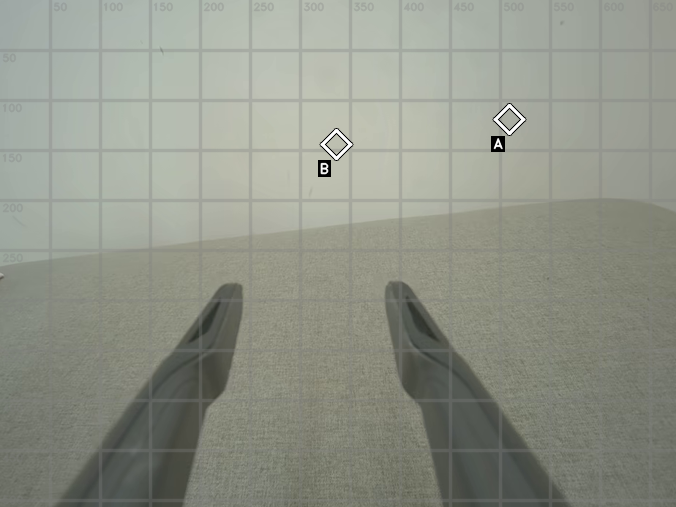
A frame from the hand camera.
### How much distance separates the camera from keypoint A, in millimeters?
531 mm

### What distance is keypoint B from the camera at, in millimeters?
554 mm

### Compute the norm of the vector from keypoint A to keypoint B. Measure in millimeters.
257 mm

